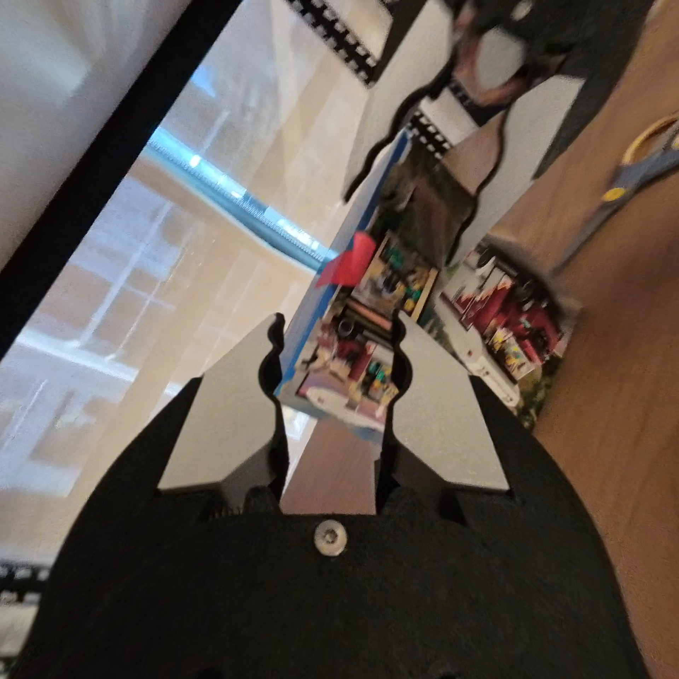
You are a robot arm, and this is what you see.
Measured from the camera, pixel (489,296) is 25 cm away.
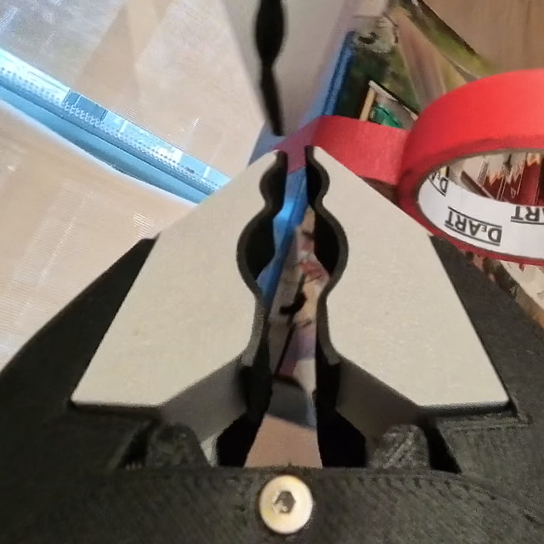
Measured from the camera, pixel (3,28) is 52 cm away.
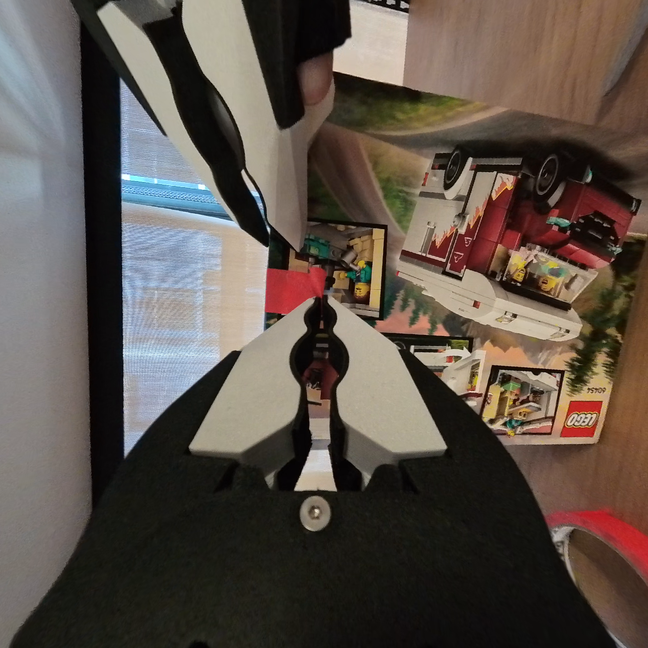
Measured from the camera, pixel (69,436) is 48 cm away.
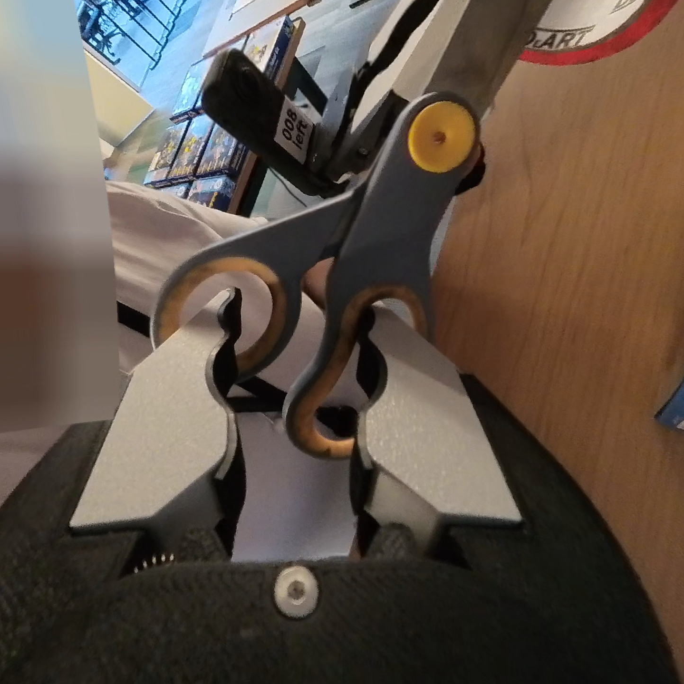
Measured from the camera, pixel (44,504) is 6 cm away.
